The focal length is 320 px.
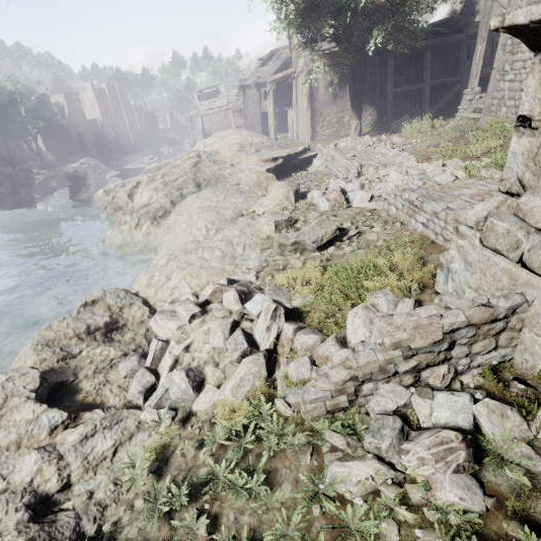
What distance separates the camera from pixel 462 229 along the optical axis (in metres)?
3.85

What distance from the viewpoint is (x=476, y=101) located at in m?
15.9

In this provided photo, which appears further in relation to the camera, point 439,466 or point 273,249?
point 273,249

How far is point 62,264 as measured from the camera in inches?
596

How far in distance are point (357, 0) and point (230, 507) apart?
57.5ft

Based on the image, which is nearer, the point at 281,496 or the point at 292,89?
the point at 281,496

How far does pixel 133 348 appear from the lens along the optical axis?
5.60 metres

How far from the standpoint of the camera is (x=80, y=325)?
5.71 m

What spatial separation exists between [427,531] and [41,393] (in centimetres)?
496

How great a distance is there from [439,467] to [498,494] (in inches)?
16.2

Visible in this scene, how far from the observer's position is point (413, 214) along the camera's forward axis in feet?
19.8

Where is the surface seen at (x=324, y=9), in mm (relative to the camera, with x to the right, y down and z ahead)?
(2137, -10466, 13551)

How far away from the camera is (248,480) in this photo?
2796 millimetres

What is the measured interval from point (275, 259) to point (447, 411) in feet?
14.6

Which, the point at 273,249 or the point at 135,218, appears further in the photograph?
the point at 135,218

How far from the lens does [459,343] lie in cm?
295

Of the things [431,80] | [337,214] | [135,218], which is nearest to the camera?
[337,214]

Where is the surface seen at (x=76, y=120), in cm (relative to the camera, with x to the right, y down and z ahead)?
(-3444, -2656, 5664)

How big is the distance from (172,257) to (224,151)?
11.3 meters

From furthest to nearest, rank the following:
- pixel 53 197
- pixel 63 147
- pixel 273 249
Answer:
pixel 63 147 → pixel 53 197 → pixel 273 249

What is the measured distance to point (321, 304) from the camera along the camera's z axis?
4.93 m

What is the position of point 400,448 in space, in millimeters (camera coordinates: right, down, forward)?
(1041, 1434, 2616)

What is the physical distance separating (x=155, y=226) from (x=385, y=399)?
469 inches
